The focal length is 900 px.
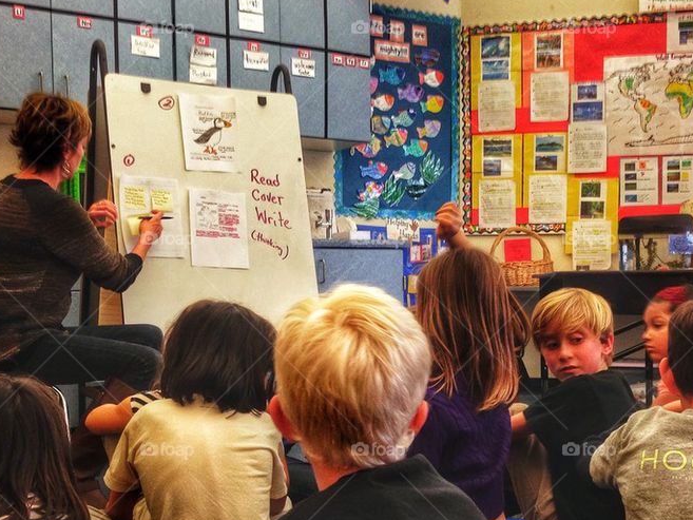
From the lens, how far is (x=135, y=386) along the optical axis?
248 centimetres

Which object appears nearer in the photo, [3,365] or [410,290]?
[3,365]

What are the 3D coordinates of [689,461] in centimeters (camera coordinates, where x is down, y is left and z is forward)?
(32, -55, 141)

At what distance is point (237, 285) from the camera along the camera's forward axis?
121 inches

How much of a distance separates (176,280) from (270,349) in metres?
1.26

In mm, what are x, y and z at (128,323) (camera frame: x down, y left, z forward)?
(202, 693, 2850)

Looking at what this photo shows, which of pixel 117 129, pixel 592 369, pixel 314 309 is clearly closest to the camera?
pixel 314 309

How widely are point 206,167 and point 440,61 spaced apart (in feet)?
8.81

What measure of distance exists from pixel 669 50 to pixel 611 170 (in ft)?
2.49

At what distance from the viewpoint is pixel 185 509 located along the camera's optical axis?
1624mm

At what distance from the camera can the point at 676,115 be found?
5266mm

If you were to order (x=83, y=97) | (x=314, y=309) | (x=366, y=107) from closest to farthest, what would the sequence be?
(x=314, y=309) → (x=83, y=97) → (x=366, y=107)

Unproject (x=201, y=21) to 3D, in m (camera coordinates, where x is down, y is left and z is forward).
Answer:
(-1.14, 0.69, 4.36)

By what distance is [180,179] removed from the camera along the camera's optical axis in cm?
305

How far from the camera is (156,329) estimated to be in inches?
107

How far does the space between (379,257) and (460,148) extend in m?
1.36

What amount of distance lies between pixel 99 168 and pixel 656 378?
130 inches

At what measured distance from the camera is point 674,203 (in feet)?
17.2

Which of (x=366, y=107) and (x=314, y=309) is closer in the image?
(x=314, y=309)

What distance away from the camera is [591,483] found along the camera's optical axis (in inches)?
79.2

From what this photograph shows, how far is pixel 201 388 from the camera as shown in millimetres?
1708

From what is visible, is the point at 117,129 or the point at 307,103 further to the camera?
the point at 307,103

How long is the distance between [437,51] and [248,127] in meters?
2.48
